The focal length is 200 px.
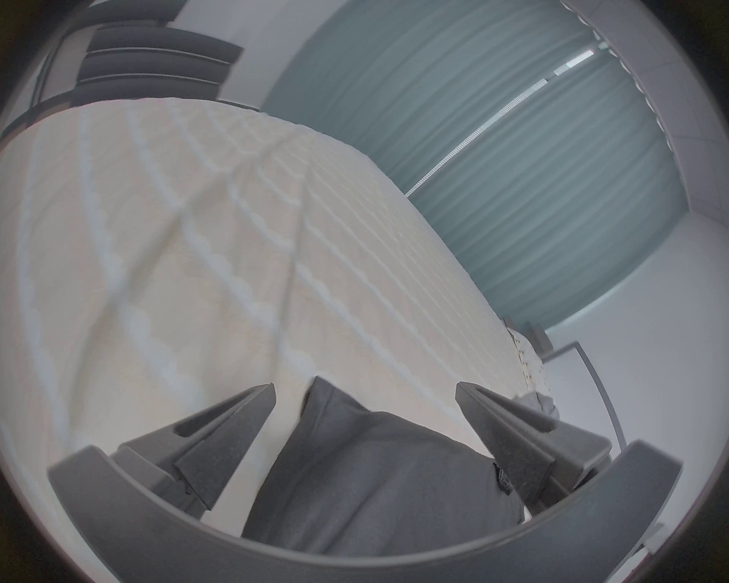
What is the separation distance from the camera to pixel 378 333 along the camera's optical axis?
0.787 ft

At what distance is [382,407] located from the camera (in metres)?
0.181

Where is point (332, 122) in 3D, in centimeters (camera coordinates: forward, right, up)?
(126.0, -24.4, 135.3)

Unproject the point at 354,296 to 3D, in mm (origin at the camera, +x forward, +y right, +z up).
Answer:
(245, -11, -5)

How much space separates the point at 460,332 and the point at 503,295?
4.489 feet

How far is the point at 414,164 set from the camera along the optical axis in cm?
124.4

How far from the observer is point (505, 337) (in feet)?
3.075

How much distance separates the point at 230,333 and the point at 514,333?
162.6 cm

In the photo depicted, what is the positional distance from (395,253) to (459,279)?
497 mm

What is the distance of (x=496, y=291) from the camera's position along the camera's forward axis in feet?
4.751

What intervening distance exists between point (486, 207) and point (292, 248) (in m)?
1.487

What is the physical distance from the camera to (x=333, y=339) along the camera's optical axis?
0.617ft

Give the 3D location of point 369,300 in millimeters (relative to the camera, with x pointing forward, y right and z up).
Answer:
(261, 8, -12)

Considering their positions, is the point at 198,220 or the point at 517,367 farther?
the point at 517,367

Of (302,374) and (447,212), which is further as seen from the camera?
(447,212)

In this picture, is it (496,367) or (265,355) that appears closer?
(265,355)

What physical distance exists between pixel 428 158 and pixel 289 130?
3.731 feet

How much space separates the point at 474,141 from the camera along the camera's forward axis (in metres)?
1.022

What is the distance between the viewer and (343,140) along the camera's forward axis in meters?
1.318

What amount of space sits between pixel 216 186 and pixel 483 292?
1.755 meters

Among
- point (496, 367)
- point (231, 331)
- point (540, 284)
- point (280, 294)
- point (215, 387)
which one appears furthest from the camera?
point (540, 284)

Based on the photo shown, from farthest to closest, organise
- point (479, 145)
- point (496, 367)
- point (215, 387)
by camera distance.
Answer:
point (479, 145) > point (496, 367) > point (215, 387)

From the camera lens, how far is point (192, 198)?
145 mm
